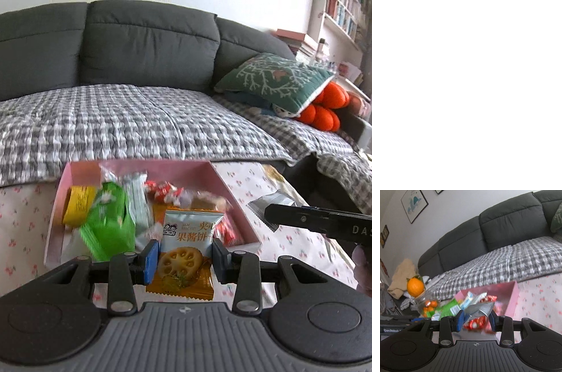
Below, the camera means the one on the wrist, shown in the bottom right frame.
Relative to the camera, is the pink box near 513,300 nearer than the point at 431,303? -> Yes
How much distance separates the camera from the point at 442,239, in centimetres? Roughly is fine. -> 119
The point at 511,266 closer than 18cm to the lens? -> No
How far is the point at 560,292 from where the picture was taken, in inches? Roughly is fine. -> 8
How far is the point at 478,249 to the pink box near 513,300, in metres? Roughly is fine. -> 0.75
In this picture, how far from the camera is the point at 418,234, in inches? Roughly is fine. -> 56
